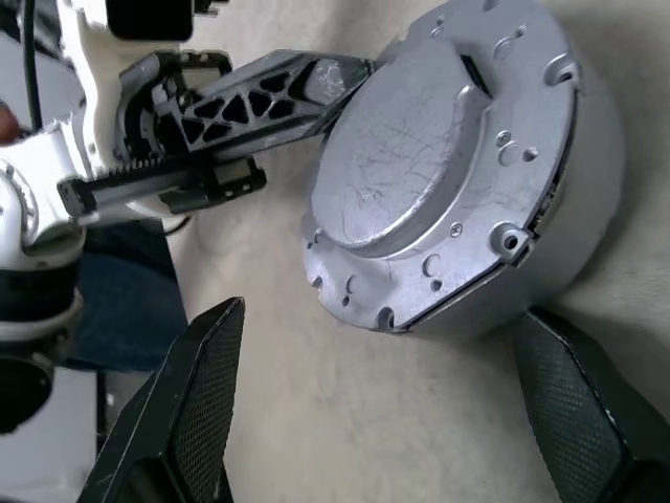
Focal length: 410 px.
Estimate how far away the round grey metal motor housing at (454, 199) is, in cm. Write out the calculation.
Actual span: about 7.0 cm
Edge pixels: (363, 326), (569, 42)
Span in pixels = sqrt((569 - 363)^2 + (326 - 42)^2) = 351 px
Distance from the camera = focal length * actual span / span in pixels = 410 * 7.0 / 351 = 8.2 cm
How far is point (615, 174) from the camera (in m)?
0.081
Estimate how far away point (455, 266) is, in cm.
8.1
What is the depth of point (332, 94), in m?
0.122
